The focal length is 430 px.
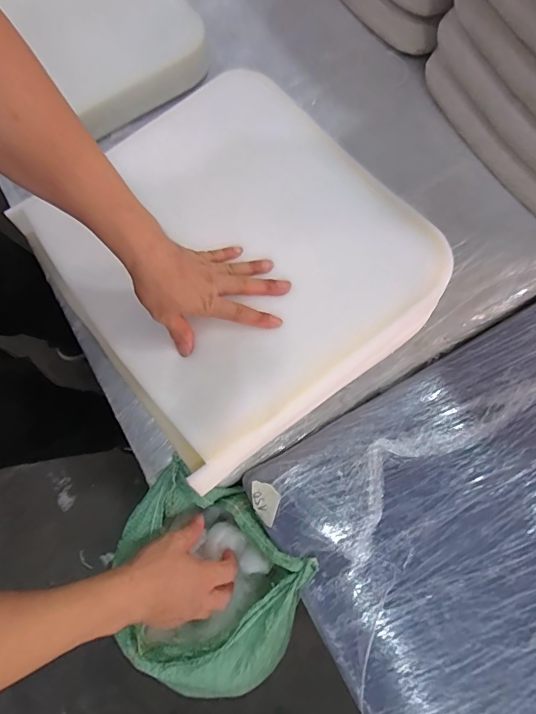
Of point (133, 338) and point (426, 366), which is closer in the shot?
point (133, 338)

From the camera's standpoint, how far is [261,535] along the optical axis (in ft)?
1.84

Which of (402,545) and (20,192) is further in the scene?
(20,192)

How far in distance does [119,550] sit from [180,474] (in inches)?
4.56

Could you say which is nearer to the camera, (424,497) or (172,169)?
(424,497)

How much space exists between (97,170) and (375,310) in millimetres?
330

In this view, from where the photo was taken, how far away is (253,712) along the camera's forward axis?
98.7 cm

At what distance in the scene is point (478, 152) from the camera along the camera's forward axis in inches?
27.90

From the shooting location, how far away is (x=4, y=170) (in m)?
0.38

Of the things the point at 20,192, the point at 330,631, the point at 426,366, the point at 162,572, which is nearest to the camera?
the point at 162,572

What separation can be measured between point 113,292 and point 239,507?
1.072 feet

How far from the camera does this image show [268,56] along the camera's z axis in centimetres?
79.7

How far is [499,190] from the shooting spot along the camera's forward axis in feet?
2.30

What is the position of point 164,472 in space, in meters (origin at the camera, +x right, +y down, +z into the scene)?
(-0.140, 0.156, 0.588)

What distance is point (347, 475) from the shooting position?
0.56 m

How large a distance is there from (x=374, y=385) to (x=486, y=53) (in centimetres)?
49.4

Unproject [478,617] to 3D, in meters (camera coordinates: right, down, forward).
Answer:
(0.248, 0.307, 0.504)

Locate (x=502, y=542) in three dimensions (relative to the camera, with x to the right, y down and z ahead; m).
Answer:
(0.289, 0.229, 0.528)

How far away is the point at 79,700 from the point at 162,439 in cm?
86.8

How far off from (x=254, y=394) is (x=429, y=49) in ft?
2.27

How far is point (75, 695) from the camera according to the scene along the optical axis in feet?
3.39

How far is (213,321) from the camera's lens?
0.54 m

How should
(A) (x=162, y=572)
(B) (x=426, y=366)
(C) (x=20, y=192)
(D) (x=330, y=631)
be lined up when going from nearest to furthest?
(A) (x=162, y=572), (D) (x=330, y=631), (B) (x=426, y=366), (C) (x=20, y=192)
